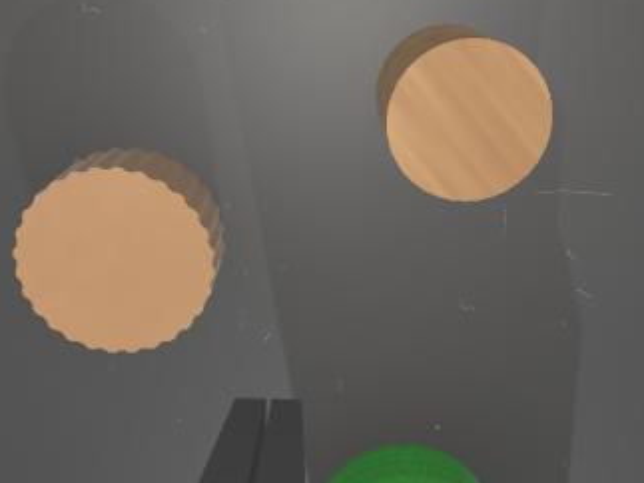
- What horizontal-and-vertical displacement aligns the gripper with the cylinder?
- right: 1.7 inches, up: 1.4 inches
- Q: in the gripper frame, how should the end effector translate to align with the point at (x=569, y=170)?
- right: 3.3 inches, up: 0.4 inches
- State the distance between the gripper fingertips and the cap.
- around 4.5 inches
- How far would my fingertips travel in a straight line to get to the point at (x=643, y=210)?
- around 6.6 inches
